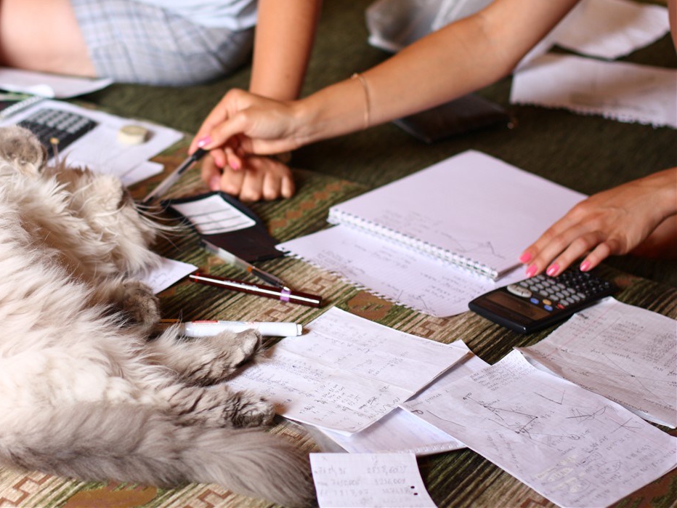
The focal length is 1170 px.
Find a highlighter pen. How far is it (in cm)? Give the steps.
Pixel: (231, 328)
Endpoints: (159, 325), (301, 329)
Apparent span = sqrt((301 - 159)^2 + (329 - 325)^2) = 142 px
Physical span ≈ 10.6 cm
Distance = focal length * physical span / apparent span = 1170 * 10.6 / 142 = 87.3 cm
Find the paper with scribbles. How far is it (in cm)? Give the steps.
Pixel: (393, 271)
Endpoints: (280, 245), (524, 276)
Apparent span = sqrt((524 - 280)^2 + (276 - 245)^2) = 246 px
Physical span ≈ 20.4 cm
Distance = focal length * physical span / apparent span = 1170 * 20.4 / 246 = 97.0 cm
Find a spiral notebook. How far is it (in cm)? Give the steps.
Pixel: (463, 211)
Endpoints: (328, 215), (585, 196)
Apparent span = sqrt((585 - 328)^2 + (215 - 196)^2) = 258 px
Physical span ≈ 22.8 cm
Distance = focal length * physical span / apparent span = 1170 * 22.8 / 258 = 103.4 cm
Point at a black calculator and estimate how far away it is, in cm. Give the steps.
Pixel: (541, 299)
Endpoints: (473, 310), (614, 285)
Apparent span = sqrt((614 - 473)^2 + (310 - 285)^2) = 143 px
Physical span ≈ 11.2 cm
Distance = focal length * physical span / apparent span = 1170 * 11.2 / 143 = 91.6 cm
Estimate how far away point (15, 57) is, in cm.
136.5
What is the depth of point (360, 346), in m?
0.87
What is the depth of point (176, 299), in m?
0.92
